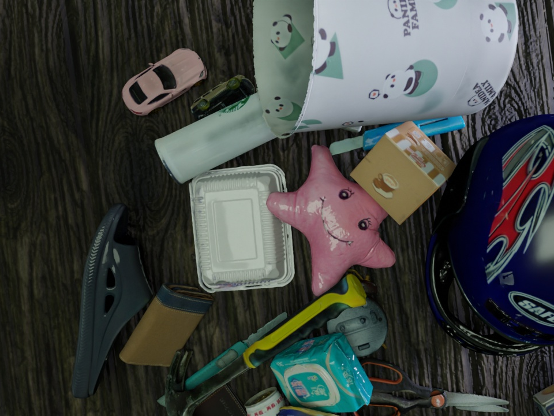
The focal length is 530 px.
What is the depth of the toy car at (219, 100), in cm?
72.8
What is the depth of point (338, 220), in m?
0.674
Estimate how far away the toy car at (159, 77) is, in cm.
73.2
